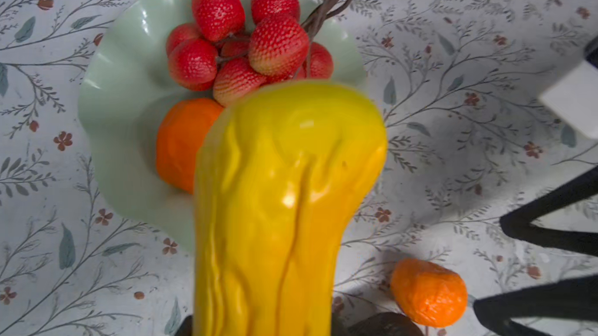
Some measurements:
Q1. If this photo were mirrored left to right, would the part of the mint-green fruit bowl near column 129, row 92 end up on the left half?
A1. no

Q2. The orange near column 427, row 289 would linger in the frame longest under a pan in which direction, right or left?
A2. right

